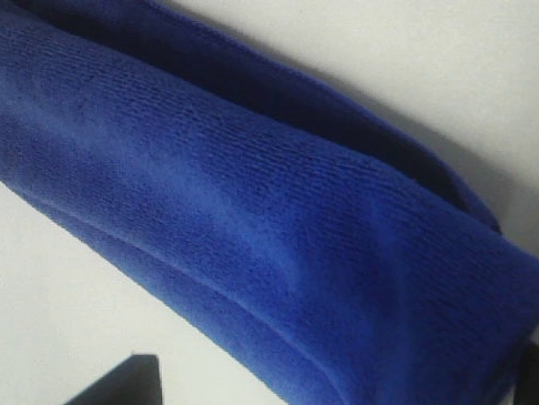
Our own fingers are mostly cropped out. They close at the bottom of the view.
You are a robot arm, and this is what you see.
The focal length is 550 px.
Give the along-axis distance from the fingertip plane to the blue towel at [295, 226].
1.3 centimeters

